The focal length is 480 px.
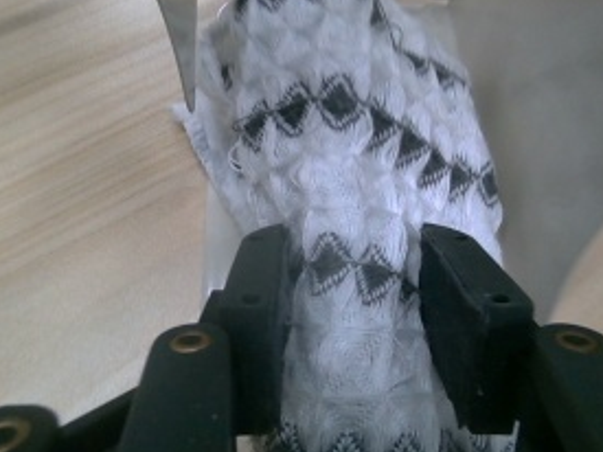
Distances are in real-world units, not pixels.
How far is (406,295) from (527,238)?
66 mm

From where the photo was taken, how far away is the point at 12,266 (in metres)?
0.127

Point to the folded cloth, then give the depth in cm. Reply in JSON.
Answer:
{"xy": [347, 150], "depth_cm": 10.9}

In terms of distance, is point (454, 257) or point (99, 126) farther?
point (99, 126)

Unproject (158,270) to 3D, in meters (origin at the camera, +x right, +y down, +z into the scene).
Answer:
(-0.039, 0.012, 0.129)

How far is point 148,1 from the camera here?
6.70 inches

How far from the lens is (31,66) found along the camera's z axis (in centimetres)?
15.5

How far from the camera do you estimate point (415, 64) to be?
0.136 meters

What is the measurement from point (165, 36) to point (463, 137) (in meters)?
0.105

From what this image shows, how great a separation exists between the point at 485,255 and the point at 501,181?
0.214 ft

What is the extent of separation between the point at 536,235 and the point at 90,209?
131 millimetres

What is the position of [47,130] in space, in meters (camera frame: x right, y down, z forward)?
(-0.077, -0.029, 0.145)

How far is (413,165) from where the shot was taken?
4.51 inches

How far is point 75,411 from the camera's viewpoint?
0.373 ft

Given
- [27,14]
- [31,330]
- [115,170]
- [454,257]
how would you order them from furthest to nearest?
[27,14], [115,170], [31,330], [454,257]

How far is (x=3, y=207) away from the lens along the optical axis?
134mm

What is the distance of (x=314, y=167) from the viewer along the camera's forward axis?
105mm

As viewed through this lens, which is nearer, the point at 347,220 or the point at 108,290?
the point at 347,220
